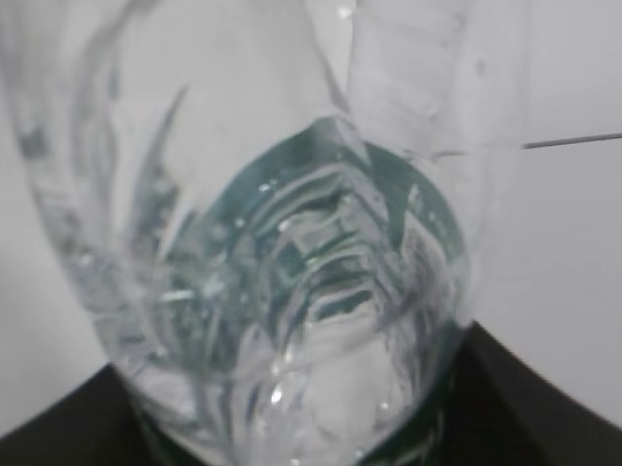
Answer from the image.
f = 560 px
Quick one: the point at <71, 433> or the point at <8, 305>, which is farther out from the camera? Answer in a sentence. The point at <8, 305> is more distant.
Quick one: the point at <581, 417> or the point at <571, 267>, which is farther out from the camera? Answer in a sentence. The point at <571, 267> is more distant.
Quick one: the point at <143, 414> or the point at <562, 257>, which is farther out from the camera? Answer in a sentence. The point at <562, 257> is more distant.
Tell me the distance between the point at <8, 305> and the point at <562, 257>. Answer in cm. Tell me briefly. Roughly 34.6 cm.
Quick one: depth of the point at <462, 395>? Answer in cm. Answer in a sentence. It's 9.1 cm away.
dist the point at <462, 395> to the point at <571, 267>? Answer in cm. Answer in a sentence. I get 34.7 cm.
